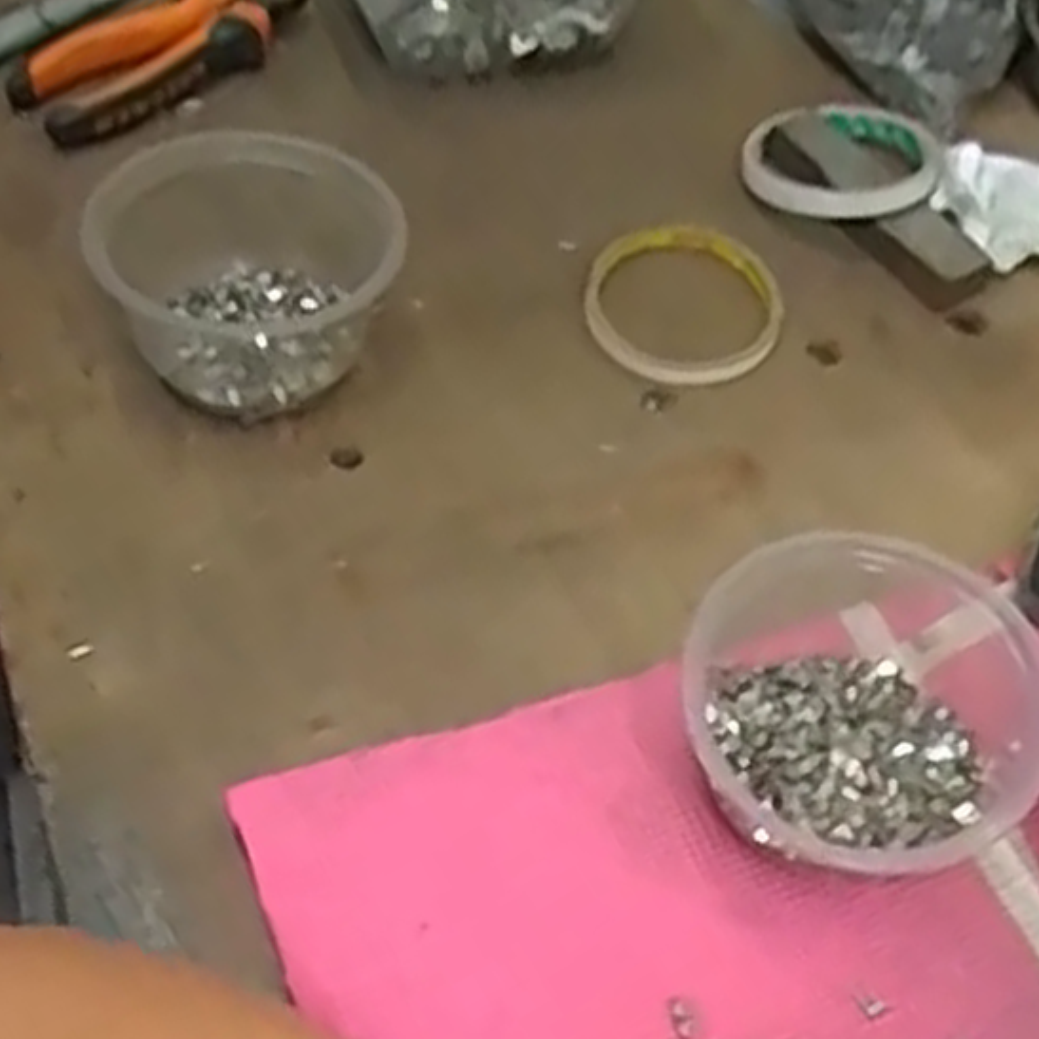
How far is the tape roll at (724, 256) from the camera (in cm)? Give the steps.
Endpoints: (582, 306), (783, 306)
Actual size ~ 8.4 cm
Size in pixels = 783 - 582 = 201 px
Focal length ~ 1500 px
Distance = focal length * actual size / size in pixels = 1500 * 8.4 / 201 = 62.7 cm
